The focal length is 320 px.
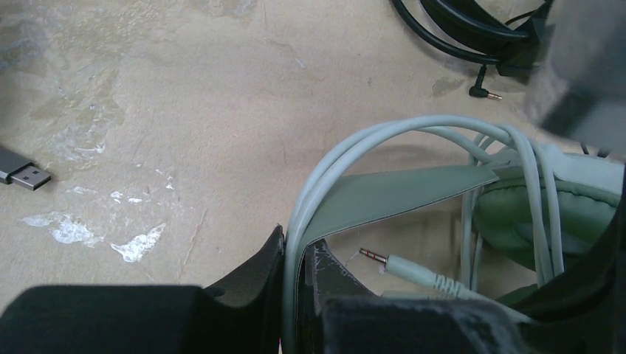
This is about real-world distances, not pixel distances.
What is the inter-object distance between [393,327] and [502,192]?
18.3 centimetres

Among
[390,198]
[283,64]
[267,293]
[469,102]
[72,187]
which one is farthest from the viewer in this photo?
[469,102]

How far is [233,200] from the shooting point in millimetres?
203

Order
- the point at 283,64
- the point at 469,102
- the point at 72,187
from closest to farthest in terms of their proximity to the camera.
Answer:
the point at 72,187, the point at 283,64, the point at 469,102

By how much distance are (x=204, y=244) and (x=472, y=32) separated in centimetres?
22.9

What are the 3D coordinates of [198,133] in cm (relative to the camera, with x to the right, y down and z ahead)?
(-7.7, -3.0, 20.4)

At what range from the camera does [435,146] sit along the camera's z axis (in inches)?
9.55

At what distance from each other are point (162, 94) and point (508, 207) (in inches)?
8.77

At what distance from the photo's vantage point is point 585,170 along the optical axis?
15.9cm

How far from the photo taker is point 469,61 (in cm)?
23.6

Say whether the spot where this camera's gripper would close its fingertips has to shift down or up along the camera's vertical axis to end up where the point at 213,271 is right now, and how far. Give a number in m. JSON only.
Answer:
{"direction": "down", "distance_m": 0.031}

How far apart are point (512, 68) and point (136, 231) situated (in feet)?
0.912

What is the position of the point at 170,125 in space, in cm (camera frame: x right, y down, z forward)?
(-9.4, -3.5, 20.1)

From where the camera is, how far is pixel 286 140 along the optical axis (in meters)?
0.217

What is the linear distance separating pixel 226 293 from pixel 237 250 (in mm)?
133

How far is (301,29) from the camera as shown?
0.231 meters

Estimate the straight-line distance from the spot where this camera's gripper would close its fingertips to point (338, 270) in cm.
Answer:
5.7

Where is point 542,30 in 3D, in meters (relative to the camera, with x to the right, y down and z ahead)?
(0.145, -0.096, 0.201)

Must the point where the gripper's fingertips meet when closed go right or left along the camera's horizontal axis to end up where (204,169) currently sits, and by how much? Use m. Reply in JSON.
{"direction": "left", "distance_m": 0.064}

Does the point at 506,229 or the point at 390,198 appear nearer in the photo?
the point at 390,198

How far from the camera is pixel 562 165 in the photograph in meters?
0.161

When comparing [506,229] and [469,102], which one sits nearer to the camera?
[506,229]

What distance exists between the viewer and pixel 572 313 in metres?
0.098

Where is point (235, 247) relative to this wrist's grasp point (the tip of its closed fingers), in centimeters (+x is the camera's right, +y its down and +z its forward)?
(-4.4, 1.7, 5.1)

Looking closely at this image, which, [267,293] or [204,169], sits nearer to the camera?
[267,293]

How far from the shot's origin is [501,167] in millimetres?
179

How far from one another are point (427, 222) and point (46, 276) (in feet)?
0.788
